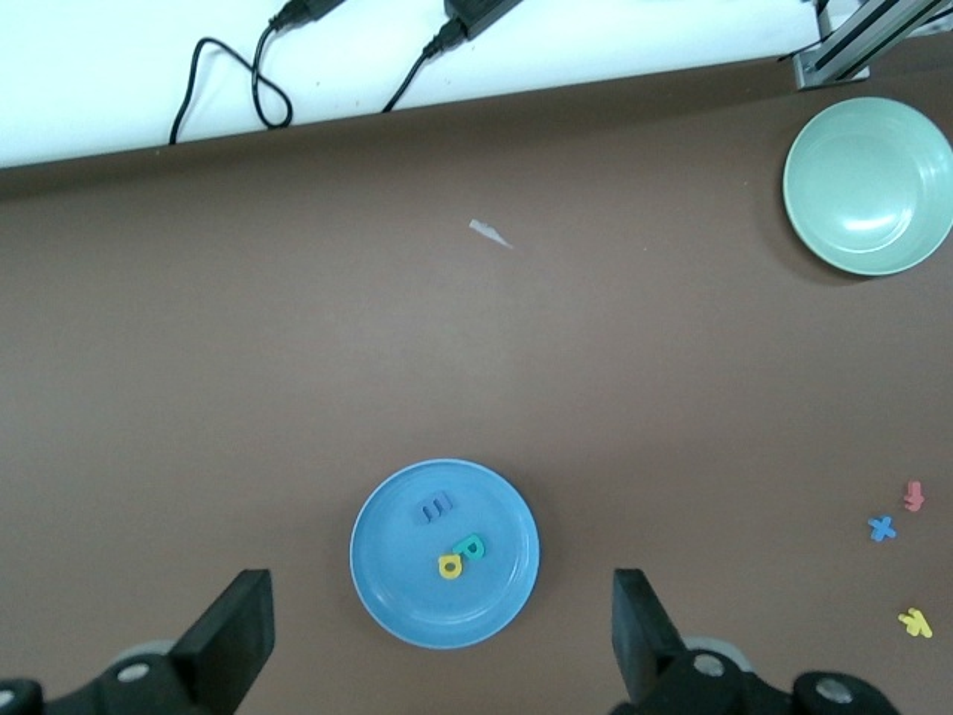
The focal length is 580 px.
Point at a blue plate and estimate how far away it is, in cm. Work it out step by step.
Location: (438, 502)
Edges: (444, 459), (444, 648)
Size in the image = 648 - 459 = 189 px
Real size ~ 19.6 cm
Depth = focal length * real size / size in the image = 580 * 19.6 / 189 = 60.1 cm
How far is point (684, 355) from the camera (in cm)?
64.0
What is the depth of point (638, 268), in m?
0.641
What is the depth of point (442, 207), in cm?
63.6
